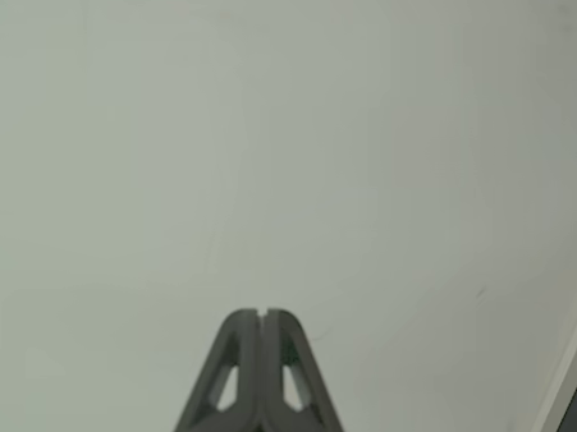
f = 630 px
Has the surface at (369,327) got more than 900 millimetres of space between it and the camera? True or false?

False

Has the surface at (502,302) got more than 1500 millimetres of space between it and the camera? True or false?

False

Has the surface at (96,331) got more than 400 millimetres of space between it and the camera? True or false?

True

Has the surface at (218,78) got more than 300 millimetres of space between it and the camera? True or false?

True

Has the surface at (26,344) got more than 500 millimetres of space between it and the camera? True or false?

True

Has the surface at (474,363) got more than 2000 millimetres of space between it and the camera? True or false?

False

